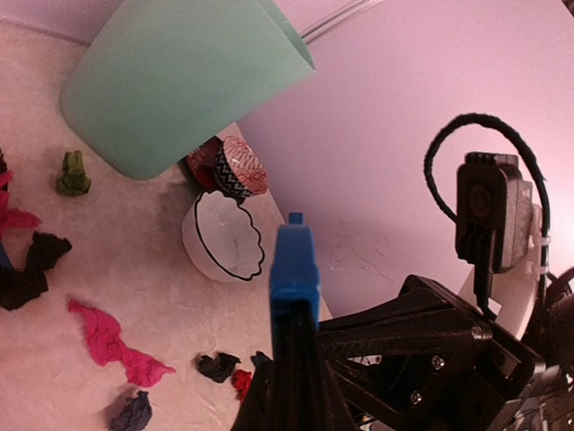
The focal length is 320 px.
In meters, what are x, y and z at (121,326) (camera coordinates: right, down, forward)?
(-0.165, 0.109, 0.272)

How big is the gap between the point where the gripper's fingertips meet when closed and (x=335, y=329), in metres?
0.038

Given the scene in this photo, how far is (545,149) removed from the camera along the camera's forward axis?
1.746 ft

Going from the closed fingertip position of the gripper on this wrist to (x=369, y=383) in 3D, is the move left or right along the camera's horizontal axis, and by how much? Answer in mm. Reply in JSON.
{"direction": "right", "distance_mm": 38}

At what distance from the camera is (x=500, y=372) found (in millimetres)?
105

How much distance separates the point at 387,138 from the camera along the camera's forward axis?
68.1cm

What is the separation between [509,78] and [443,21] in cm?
20.7

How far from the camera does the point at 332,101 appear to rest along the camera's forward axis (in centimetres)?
72.4

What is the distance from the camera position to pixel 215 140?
58.5cm

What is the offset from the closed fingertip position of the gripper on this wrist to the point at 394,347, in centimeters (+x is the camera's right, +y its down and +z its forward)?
(4.2, 0.2, 2.1)

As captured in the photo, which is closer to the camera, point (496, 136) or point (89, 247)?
point (89, 247)

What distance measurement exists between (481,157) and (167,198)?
0.396 m

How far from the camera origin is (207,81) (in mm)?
277

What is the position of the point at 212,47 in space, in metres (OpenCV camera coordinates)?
(-0.068, -0.151, 0.251)

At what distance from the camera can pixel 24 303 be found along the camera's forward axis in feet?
0.605

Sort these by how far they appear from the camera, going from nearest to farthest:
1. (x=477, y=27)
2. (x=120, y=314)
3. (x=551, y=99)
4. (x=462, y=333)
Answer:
(x=462, y=333), (x=120, y=314), (x=551, y=99), (x=477, y=27)

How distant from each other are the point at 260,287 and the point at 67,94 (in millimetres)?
405

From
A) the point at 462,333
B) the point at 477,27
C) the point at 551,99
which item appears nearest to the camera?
the point at 462,333

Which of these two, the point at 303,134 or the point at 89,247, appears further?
the point at 303,134

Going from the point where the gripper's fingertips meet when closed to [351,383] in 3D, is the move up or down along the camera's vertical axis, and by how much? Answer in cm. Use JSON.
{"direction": "down", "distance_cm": 2.5}

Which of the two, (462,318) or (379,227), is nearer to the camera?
(462,318)

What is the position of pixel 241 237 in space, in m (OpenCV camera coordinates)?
(-0.073, 0.034, 0.497)

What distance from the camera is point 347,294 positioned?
0.750m

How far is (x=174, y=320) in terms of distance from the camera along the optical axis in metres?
0.335

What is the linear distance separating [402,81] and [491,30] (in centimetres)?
27.3

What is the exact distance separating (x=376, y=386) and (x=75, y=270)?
277 mm

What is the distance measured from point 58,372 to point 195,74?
0.293 metres
